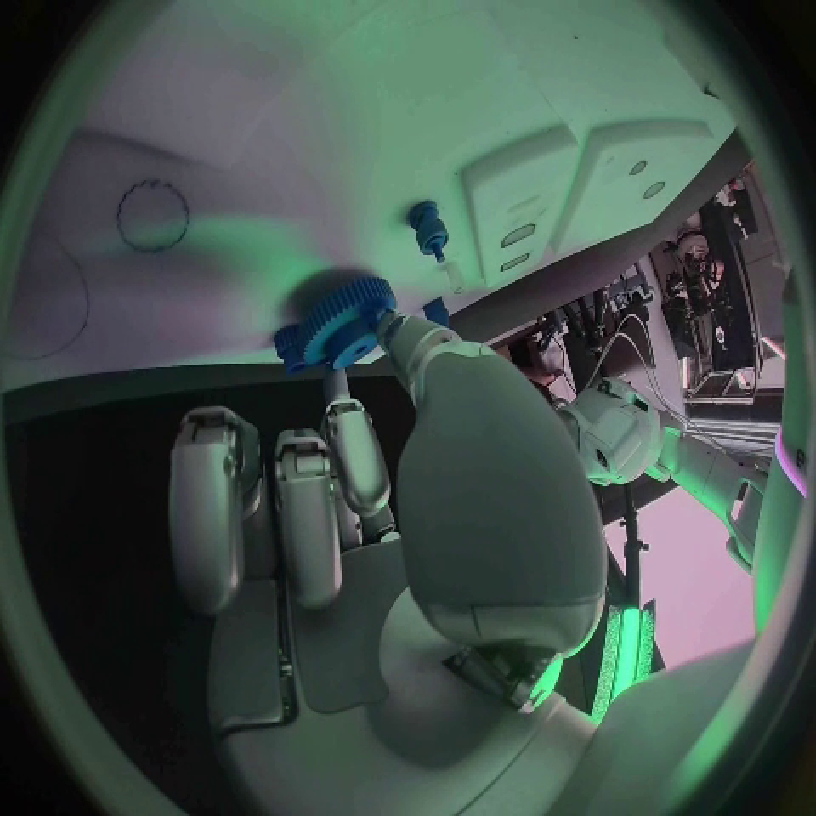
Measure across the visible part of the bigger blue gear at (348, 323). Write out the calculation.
Real span ≈ 6.0 cm
Opposite edges: (301, 355), (393, 294)
Span in the image = sqrt((393 - 301)^2 + (355 - 294)^2) = 110 px
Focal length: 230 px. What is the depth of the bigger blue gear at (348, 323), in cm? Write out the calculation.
Distance from the camera = focal length * real span / span in the image = 230 * 6.0 / 110 = 12.5 cm
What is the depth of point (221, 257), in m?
0.061
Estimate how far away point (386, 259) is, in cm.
11.3
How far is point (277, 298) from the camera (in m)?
0.101
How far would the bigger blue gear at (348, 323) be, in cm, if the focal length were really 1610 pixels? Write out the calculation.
Distance from the camera = focal length * real span / span in the image = 1610 * 6.0 / 110 = 87.8 cm
